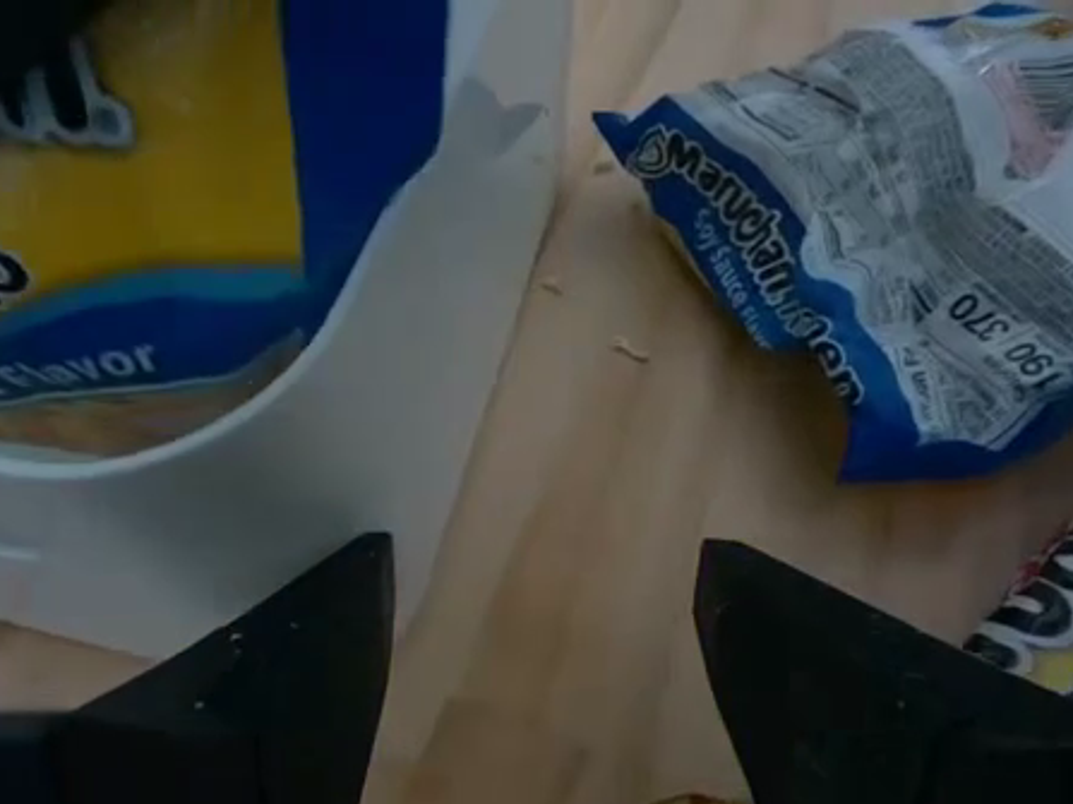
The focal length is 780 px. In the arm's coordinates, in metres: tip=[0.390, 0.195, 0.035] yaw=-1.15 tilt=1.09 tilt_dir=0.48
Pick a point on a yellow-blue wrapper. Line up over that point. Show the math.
Yellow-blue wrapper: at (138, 229)
Where the gripper would land: (571, 695)
Offset right in the image ≈ -0.047 m
Offset up in the image ≈ 0.022 m
Image right, in the arm's axes = (cos(yaw), sin(yaw)) = (cos(-1.15), sin(-1.15)) = (0.408, -0.913)
Image up, in the arm's axes = (-sin(yaw), cos(yaw)) = (0.913, 0.408)
Move = offset right * image right + offset up * image up = -0.047 * (0.408, -0.913) + 0.022 * (0.913, 0.408) = (0.001, 0.052) m
Goal = tip + move = (0.390, 0.195) + (0.001, 0.052) = (0.391, 0.247) m
Length of the move = sqrt(0.001^2 + 0.052^2) = 0.052 m
Lined up before the move (within 0.02 m)? 0.052 >= 0.02, so no
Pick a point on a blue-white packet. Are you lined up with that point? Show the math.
Blue-white packet: at (954, 205)
Where the gripper would land: (571, 695)
Offset right in the image ≈ 0.088 m
Offset up in the image ≈ 0.087 m
Image right, in the arm's axes = (cos(yaw), sin(yaw)) = (cos(-1.15), sin(-1.15)) = (0.408, -0.913)
Image up, in the arm's axes = (-sin(yaw), cos(yaw)) = (0.913, 0.408)
Move = offset right * image right + offset up * image up = 0.088 * (0.408, -0.913) + 0.087 * (0.913, 0.408) = (0.115, -0.045) m
Goal = tip + move = (0.390, 0.195) + (0.115, -0.045) = (0.505, 0.150) m
Length of the move = sqrt(0.115^2 + (-0.045)^2) = 0.123 m
Lined up (within 0.02 m)? 0.123 >= 0.02, so no
